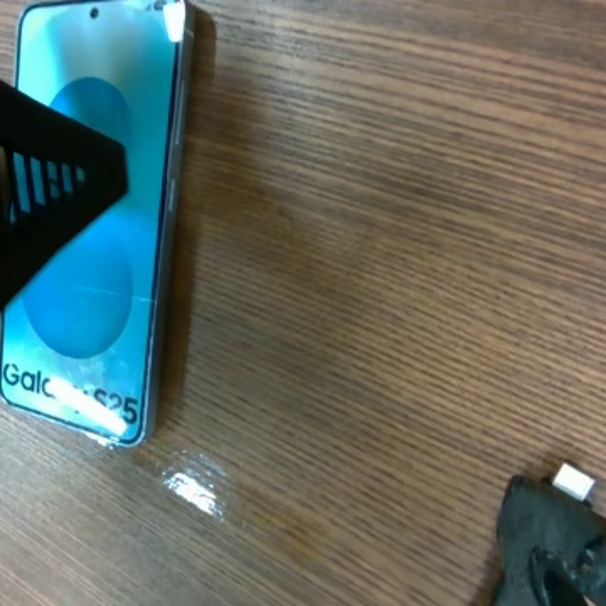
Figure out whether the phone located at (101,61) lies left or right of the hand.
left
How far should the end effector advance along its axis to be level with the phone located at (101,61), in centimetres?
11.8 centimetres
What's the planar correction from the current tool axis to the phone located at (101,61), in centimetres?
left by 4.4 centimetres, up by 6.9 centimetres
